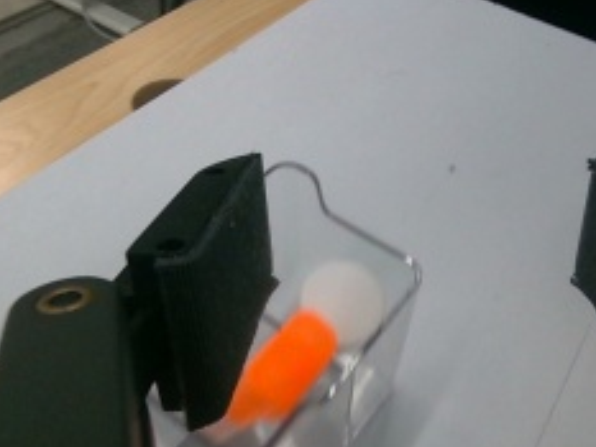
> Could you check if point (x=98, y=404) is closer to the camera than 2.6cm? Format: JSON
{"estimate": false}
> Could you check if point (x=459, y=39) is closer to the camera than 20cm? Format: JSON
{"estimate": false}
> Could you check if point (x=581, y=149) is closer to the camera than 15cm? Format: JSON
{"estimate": false}
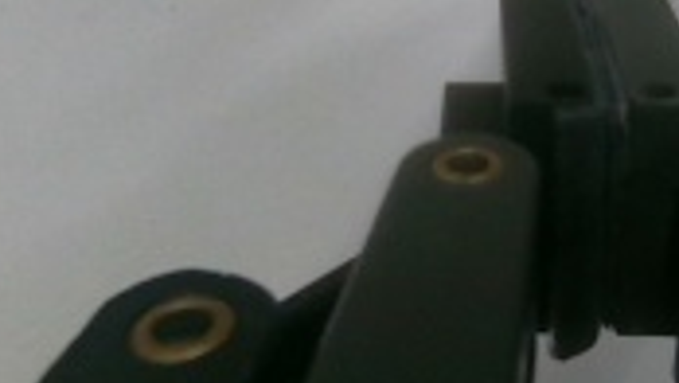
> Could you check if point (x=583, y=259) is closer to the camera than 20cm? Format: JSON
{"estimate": true}
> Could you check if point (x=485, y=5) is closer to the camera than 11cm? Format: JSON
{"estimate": false}
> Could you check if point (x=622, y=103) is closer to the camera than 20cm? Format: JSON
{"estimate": true}
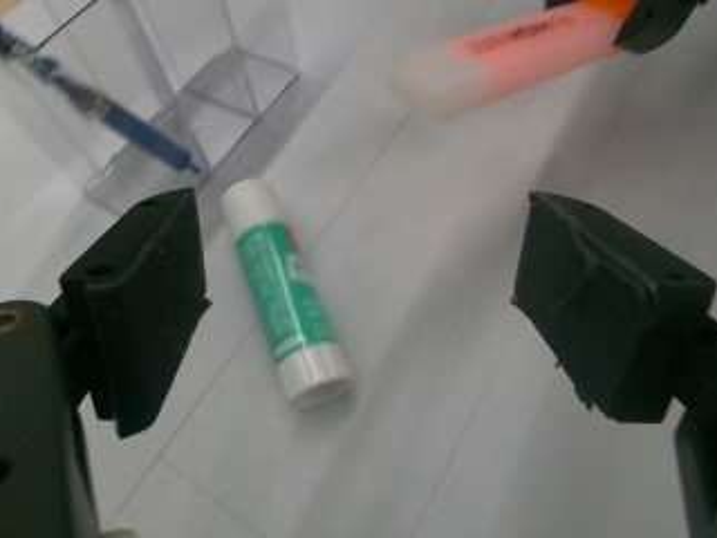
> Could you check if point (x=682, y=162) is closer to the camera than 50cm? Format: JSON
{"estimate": true}
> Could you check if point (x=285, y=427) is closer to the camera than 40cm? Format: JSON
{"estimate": true}
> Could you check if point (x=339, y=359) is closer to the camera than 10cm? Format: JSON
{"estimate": false}
